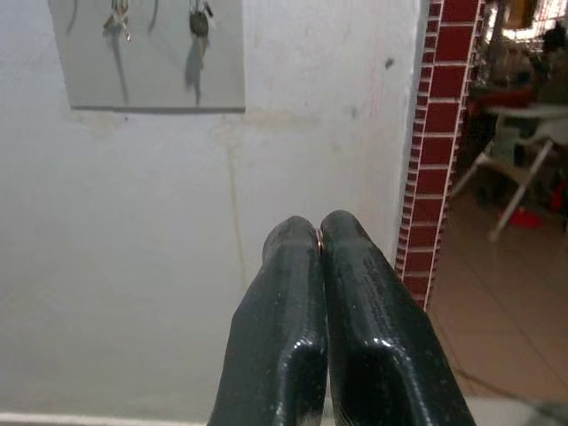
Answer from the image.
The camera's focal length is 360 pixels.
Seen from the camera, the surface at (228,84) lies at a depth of 525 mm.
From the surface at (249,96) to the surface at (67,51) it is 272 mm.
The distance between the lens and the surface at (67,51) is 522 mm.
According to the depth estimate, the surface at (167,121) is 555 mm from the camera.
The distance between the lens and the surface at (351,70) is 513 mm.
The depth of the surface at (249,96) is 533 mm.
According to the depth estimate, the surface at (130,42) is 508 mm from the camera.
